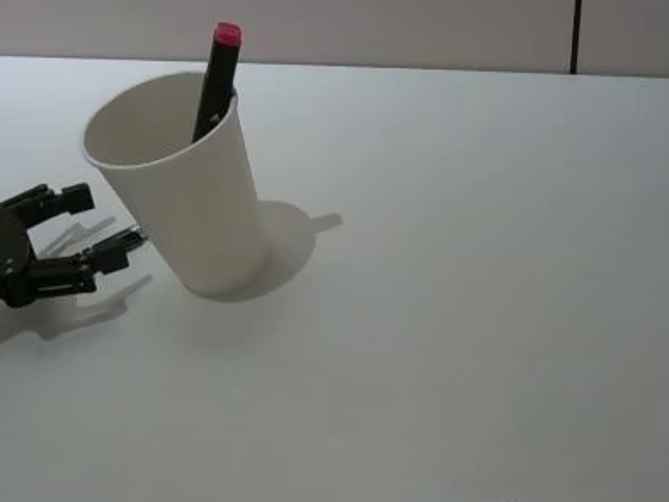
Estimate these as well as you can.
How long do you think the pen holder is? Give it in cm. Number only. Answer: 13.0
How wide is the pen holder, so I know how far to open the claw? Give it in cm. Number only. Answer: 7.3
